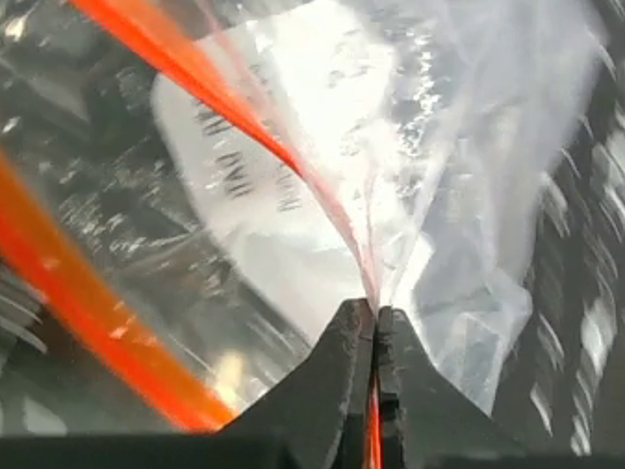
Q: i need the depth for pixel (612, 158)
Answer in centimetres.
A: 36
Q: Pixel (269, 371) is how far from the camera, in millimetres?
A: 249
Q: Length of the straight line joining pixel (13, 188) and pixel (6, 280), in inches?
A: 1
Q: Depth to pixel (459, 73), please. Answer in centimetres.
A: 30
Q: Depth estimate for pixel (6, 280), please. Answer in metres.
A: 0.20
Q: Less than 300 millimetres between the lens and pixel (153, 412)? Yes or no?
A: Yes
